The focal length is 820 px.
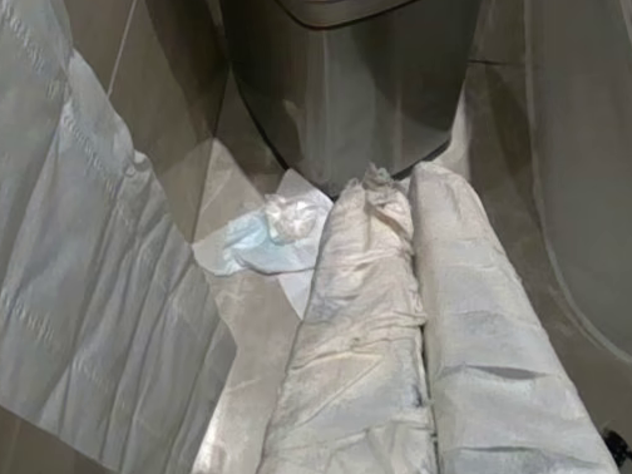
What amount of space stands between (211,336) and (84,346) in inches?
6.44

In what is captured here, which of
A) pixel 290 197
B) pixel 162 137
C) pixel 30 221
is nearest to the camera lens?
pixel 30 221

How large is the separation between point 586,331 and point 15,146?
2.101 feet

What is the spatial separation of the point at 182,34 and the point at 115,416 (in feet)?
1.50

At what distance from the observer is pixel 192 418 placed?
0.42 m

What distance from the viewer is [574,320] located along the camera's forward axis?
0.75m

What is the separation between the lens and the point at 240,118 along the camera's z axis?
84.2cm

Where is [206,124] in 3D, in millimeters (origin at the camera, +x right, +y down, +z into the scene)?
(-107, -110, 811)

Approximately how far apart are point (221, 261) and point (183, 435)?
1.241 ft

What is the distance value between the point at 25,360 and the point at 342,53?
16.21 inches

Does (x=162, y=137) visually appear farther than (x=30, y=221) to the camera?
Yes

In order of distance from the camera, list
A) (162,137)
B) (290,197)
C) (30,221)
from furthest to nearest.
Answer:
1. (290,197)
2. (162,137)
3. (30,221)

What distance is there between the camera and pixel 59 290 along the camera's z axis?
24.1 cm

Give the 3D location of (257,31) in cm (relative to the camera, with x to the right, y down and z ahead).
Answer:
(-4.4, -15.6, 62.7)

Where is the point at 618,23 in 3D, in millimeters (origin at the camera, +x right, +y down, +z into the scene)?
(172, -121, 464)

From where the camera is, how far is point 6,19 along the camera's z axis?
0.18 m

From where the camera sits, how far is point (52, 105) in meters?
0.21

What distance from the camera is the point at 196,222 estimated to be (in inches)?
31.78

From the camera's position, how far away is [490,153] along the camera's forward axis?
82.1 centimetres

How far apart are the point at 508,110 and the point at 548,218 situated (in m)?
0.14

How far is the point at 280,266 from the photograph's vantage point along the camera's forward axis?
77.8 centimetres

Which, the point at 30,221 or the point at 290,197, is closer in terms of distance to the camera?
the point at 30,221
